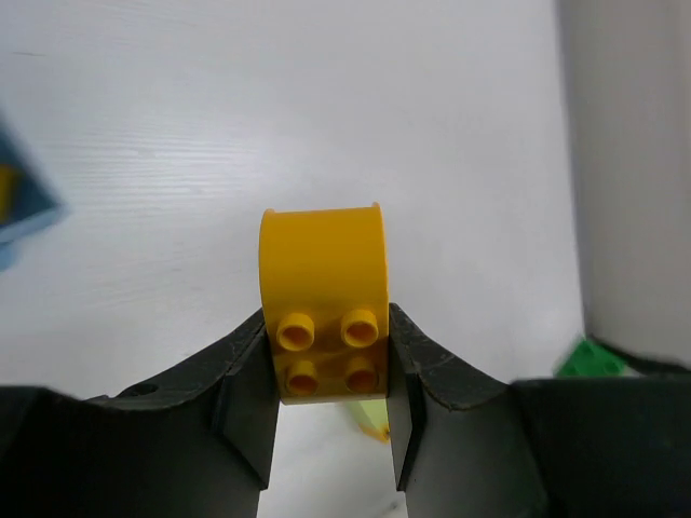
What's the distance to the surface at (665,66) from the camera position? No need to be exact. Tell me briefly.

About 616 millimeters.

Can you tell if the surface at (326,390) is more than 51 millimeters away from the camera? (Y/N)

Y

Given the surface at (181,502) and the surface at (8,181), return the one closer to the camera. Tell me briefly.

Going with the surface at (181,502).

How much distance separates the camera from the surface at (202,489)? No need to be exact. Tell me briefly.

Maybe 69 millimeters.

From where the camera stands, is the surface at (65,245) or the surface at (369,475) closer? Tell me briefly.

The surface at (65,245) is nearer the lens.

Kindly provide the distance between the surface at (8,181) and the surface at (181,502). No need to be exact. Tell me briefly.

About 260 millimeters, straight-line.

